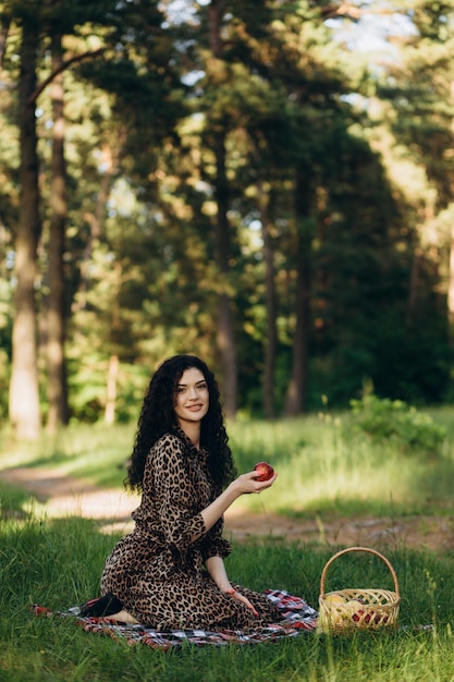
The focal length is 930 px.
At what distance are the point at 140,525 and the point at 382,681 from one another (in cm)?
157

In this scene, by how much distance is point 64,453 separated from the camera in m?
16.5

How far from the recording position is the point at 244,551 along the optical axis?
6.88 meters

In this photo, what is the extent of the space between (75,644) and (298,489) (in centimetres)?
617

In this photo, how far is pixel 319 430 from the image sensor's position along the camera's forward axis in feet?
46.1

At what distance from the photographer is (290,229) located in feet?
80.1

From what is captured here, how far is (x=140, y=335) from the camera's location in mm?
31234

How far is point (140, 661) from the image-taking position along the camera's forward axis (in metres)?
4.12

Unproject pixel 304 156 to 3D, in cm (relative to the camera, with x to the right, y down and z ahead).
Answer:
(182, -435, 2202)

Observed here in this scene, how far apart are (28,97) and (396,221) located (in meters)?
15.6

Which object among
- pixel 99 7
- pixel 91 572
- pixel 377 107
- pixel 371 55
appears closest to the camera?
pixel 91 572

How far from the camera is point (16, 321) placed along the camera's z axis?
1856cm

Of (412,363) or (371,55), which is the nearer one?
(371,55)

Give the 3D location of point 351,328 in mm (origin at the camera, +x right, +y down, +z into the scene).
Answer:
(4141, -418, 31156)

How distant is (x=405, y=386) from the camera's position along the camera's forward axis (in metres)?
28.5

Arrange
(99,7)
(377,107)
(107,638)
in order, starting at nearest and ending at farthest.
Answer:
1. (107,638)
2. (99,7)
3. (377,107)

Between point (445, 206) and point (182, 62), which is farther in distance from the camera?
point (445, 206)

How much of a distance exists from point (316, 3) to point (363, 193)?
26.2ft

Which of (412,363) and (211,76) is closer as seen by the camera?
(211,76)

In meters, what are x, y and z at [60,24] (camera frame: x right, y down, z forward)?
(-2.72, -5.16, 15.24)

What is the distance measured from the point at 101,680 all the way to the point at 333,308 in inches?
1125

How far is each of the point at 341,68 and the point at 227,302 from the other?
20.3 ft

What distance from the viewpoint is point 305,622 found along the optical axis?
16.1 ft
